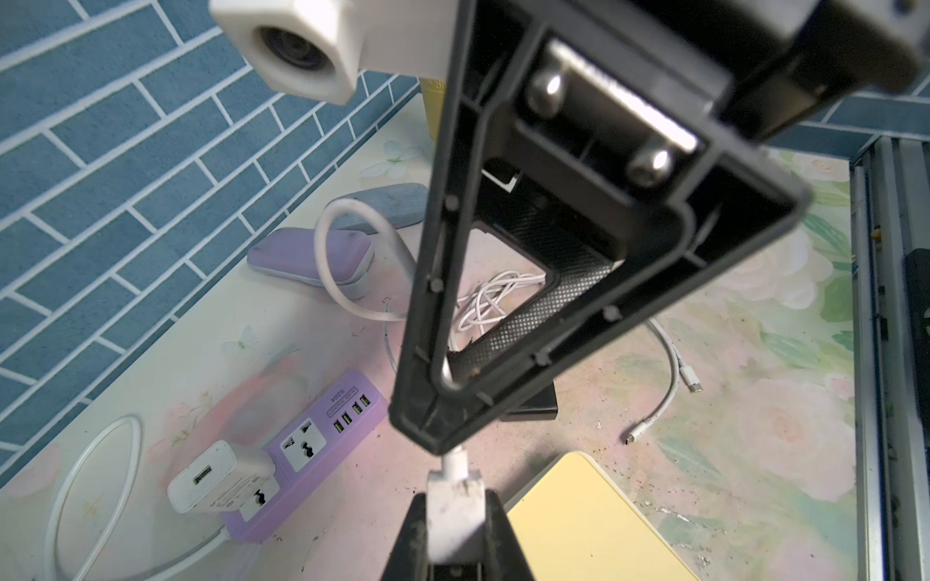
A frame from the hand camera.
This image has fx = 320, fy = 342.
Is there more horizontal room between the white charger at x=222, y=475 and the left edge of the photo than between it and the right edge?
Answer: No
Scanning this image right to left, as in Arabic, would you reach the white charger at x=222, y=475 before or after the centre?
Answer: After
